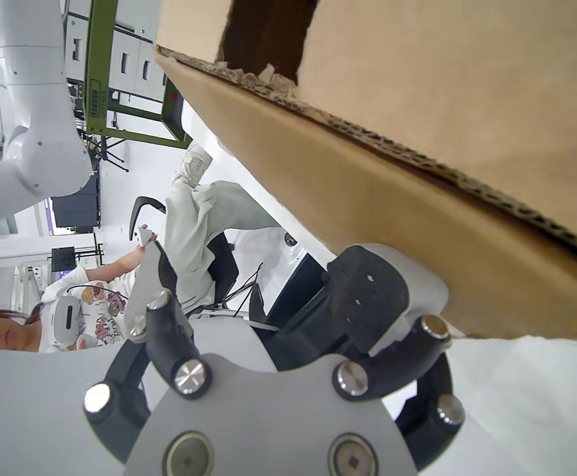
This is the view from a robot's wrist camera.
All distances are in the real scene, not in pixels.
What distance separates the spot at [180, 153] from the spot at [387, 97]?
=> Approximately 241.6 centimetres
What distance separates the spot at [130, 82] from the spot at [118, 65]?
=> Approximately 11.1 centimetres
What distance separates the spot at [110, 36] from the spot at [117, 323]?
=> Approximately 84.3 centimetres
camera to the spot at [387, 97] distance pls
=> Approximately 6.4 centimetres
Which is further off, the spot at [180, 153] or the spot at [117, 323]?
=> The spot at [180, 153]
